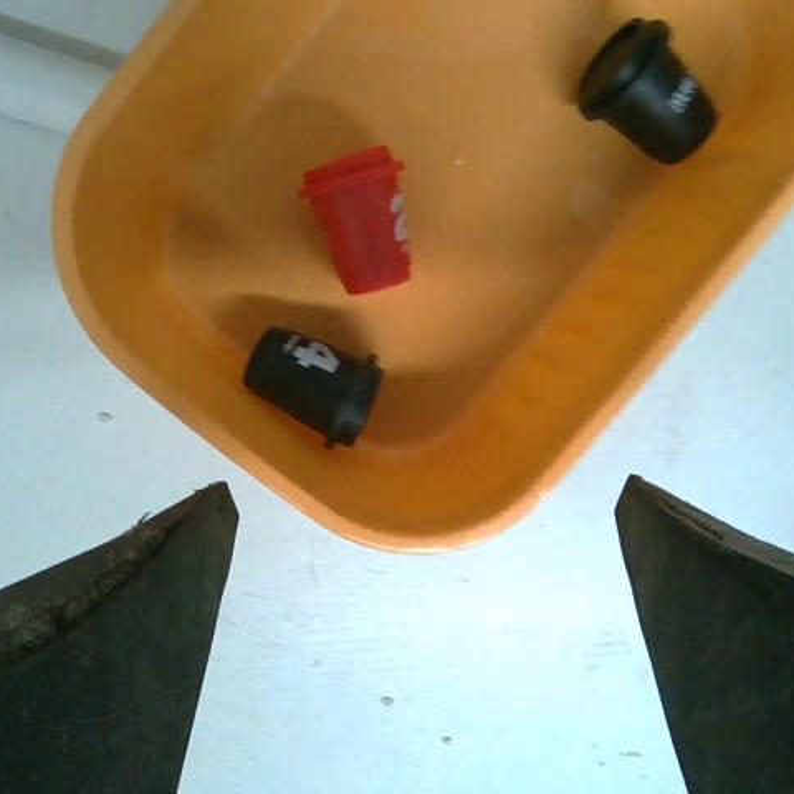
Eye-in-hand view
Q: Tell me how wide the black-lidded cup at <326, 387> is. No need to be exact.
A: 27 millimeters
Q: How long is the black-lidded cup at <326, 387> in reality? No need to be exact.
A: 43 millimeters
Q: Can you tell how far the black-lidded cup at <326, 387> is from the camera? No need to be exact.
A: 213 millimeters
